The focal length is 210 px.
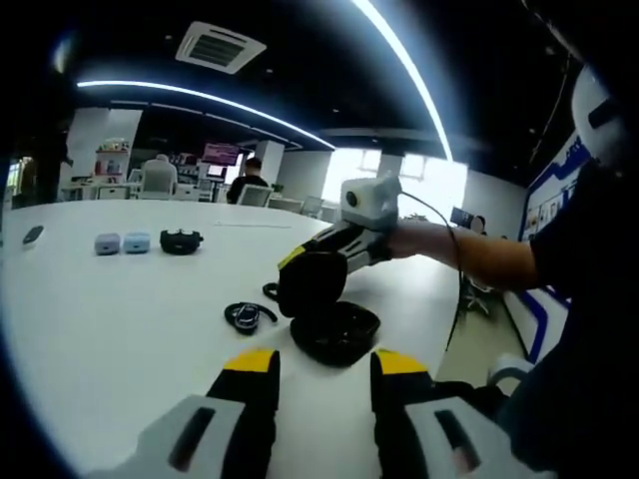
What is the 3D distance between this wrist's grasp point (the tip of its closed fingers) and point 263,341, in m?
0.059

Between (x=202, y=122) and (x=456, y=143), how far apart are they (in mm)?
6103

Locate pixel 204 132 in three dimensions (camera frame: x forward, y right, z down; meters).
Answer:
(4.973, -3.710, -3.706)

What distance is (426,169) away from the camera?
13.768ft

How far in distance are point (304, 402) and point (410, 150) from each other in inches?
211.58

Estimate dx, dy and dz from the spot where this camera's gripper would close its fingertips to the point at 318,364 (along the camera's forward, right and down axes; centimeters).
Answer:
(1.9, -0.2, 3.5)

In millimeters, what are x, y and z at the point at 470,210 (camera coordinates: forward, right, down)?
(3655, 3139, -897)

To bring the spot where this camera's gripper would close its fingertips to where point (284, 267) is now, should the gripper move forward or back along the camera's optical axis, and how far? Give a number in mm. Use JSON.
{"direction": "forward", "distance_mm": 46}

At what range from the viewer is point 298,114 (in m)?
3.795

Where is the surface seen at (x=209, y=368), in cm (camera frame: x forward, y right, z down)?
(10.9, -7.6, 7.7)

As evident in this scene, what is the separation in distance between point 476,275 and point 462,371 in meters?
1.423

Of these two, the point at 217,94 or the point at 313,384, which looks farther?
the point at 217,94

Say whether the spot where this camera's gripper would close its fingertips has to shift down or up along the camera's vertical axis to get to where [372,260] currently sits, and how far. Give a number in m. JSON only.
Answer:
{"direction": "up", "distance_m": 0.039}

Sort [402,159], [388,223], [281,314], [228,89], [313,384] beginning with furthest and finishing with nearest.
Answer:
1. [402,159]
2. [228,89]
3. [388,223]
4. [281,314]
5. [313,384]

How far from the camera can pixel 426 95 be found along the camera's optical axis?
1816mm

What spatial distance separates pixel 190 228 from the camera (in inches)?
16.92

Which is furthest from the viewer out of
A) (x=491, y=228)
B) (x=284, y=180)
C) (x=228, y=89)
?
(x=284, y=180)

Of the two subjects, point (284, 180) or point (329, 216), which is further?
point (284, 180)

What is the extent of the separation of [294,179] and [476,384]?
6.606m

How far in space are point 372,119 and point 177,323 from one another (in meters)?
4.432

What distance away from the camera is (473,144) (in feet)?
8.950

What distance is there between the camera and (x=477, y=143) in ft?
8.772

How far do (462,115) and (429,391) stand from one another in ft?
12.221

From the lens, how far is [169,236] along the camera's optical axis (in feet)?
0.853

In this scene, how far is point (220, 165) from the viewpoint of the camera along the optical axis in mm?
2766

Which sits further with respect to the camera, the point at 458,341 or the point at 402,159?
the point at 402,159

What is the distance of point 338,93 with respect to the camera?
9.098 feet
